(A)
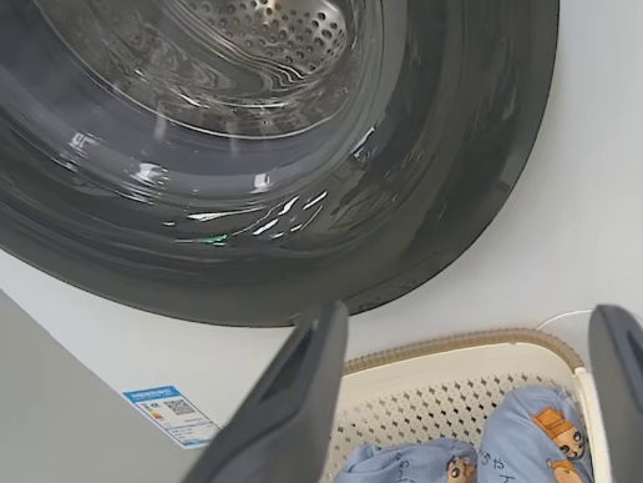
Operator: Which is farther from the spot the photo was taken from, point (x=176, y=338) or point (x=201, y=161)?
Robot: point (x=176, y=338)
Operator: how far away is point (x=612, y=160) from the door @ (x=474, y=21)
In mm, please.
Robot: 142 mm
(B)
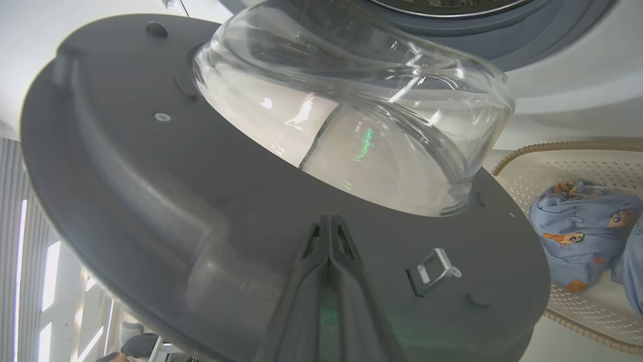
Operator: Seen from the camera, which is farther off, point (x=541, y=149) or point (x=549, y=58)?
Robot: point (x=541, y=149)
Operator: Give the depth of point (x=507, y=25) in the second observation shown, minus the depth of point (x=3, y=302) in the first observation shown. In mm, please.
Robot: -1012 mm
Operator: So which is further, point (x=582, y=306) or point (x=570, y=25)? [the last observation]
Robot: point (x=582, y=306)
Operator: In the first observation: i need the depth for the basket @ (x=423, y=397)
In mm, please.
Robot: 531 mm
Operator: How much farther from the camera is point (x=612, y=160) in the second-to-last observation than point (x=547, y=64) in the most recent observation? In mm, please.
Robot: 112 mm
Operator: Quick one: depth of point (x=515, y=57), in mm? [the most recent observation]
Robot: 262 mm
